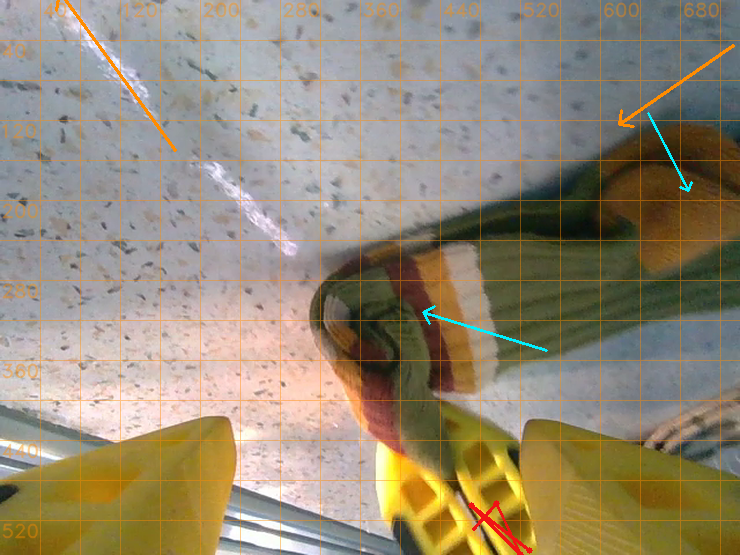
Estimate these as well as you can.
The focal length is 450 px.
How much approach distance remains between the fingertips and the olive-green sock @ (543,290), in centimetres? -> about 6.7 cm
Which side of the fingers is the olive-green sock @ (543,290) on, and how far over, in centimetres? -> right by 5.6 cm
